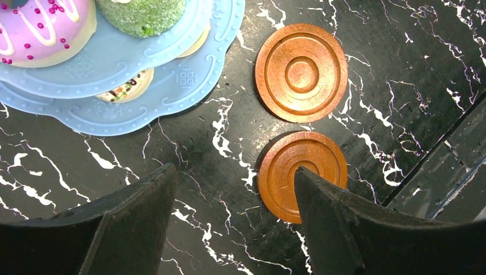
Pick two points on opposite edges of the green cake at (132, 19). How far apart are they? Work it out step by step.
Real span ≈ 4.3 cm
Opposite edges: (106, 19), (179, 19)
Span in pixels = 179 − 106 = 73 px
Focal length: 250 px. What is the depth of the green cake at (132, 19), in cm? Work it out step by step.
Depth = focal length × real span / span in pixels = 250 × 4.3 / 73 = 14.7 cm
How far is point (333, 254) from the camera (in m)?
0.089
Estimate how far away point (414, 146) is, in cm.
32.2
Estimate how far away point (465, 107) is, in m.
0.329
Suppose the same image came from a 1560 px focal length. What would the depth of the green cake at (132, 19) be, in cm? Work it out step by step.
Depth = focal length × real span / span in pixels = 1560 × 4.3 / 73 = 91.9 cm
